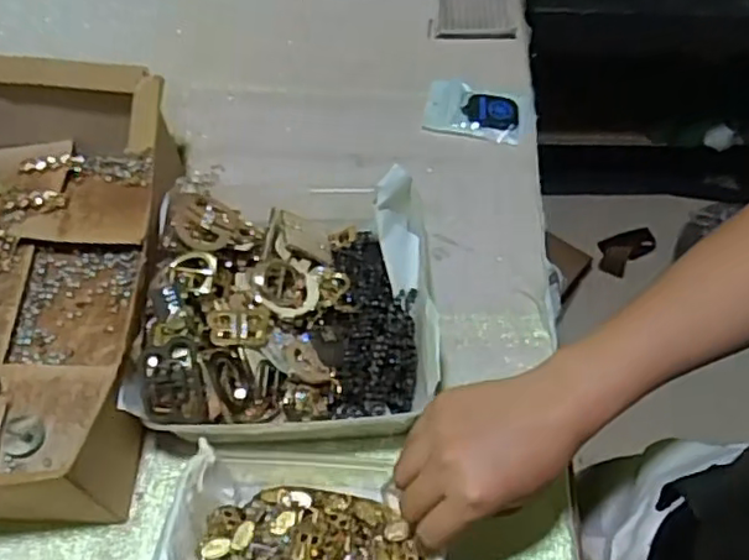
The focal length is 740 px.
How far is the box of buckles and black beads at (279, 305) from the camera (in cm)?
54.9
